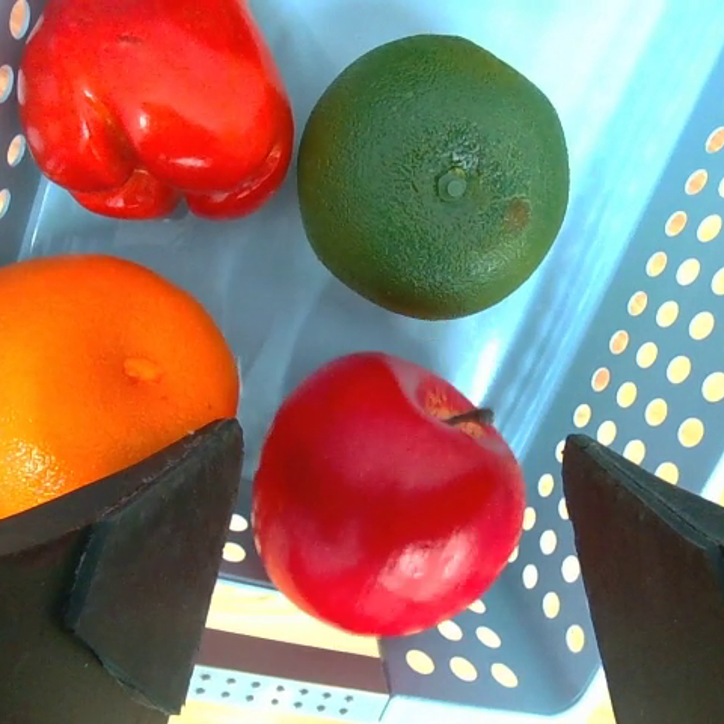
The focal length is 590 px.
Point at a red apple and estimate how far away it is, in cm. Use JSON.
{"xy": [388, 486], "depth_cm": 13.8}
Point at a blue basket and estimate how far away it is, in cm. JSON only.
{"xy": [717, 119], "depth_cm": 19.6}
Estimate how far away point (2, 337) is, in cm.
12.7
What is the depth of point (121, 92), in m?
0.123
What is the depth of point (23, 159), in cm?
15.7
